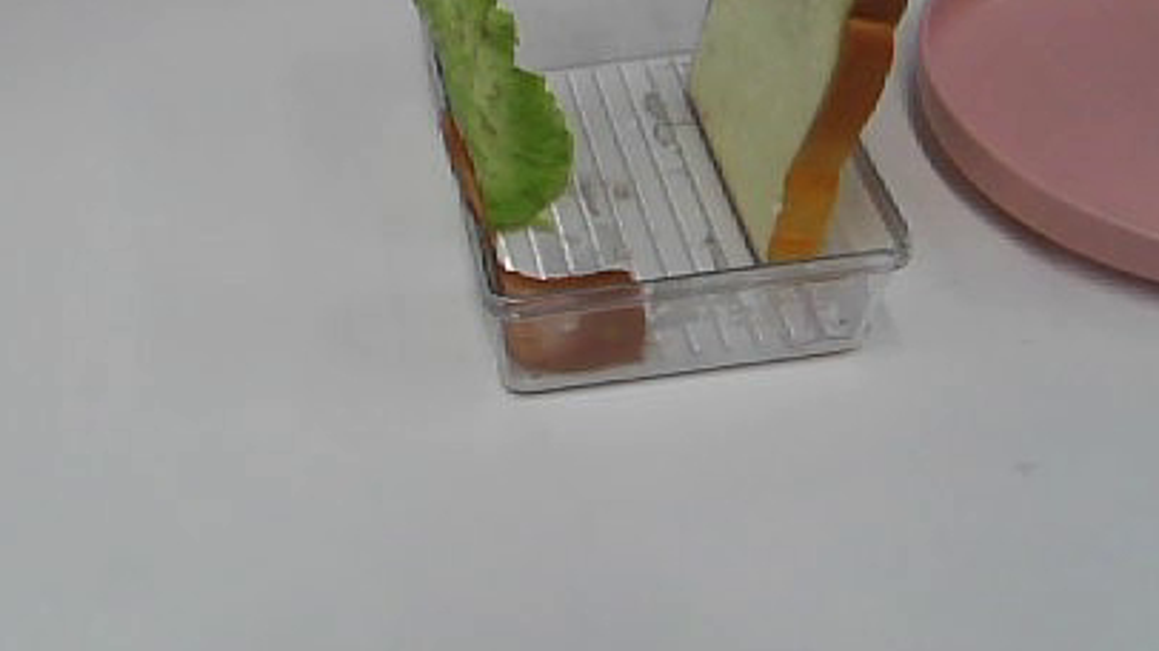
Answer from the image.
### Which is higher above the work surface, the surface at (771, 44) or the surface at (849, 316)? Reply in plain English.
The surface at (771, 44) is higher.

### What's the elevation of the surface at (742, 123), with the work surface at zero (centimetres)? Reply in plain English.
It's 3.1 cm up.

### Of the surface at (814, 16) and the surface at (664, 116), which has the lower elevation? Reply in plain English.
It's the surface at (664, 116).

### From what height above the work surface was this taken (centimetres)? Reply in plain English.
It's 35.6 cm up.

